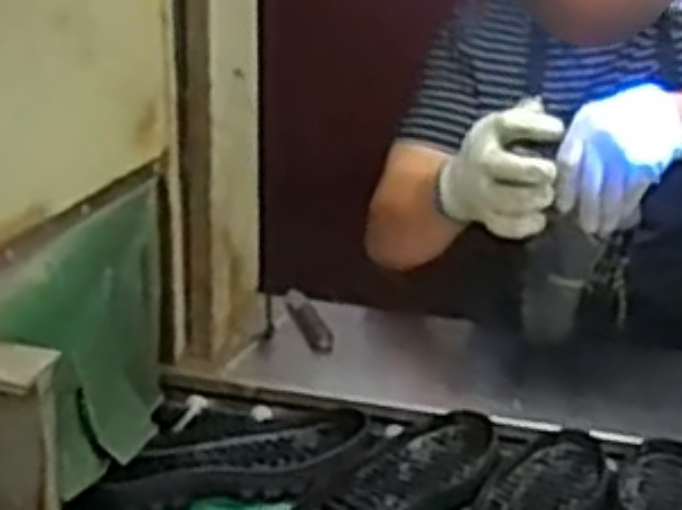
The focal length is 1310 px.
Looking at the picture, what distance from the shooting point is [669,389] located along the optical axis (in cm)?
162.2

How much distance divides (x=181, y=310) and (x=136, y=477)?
230 mm

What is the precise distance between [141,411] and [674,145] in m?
0.553

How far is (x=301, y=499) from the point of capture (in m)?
1.116

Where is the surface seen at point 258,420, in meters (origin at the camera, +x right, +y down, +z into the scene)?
(-0.081, 0.164, 1.296)

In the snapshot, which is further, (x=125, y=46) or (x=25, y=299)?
(x=125, y=46)

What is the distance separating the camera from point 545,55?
4.982 feet

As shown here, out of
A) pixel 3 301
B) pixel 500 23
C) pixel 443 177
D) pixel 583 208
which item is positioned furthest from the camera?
pixel 500 23

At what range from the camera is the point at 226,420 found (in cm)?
131.7

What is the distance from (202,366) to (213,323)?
0.045 meters

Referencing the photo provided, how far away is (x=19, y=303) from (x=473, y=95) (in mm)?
681

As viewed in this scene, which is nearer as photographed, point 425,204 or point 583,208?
point 583,208

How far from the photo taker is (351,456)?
3.929 feet

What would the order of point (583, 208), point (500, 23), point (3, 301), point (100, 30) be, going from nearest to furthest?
point (3, 301)
point (100, 30)
point (583, 208)
point (500, 23)

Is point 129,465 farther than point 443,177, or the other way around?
point 443,177

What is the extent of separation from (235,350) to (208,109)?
257mm

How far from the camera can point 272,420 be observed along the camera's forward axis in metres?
1.288

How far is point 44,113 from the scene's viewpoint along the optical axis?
1036 millimetres

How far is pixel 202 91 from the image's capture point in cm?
127.6

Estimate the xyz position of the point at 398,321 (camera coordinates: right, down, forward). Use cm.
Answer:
(7.0, 8.1, 159.5)

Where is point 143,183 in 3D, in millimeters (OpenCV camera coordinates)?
(-182, -65, 1246)

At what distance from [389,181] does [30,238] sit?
53.6cm

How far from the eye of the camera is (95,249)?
1155 mm
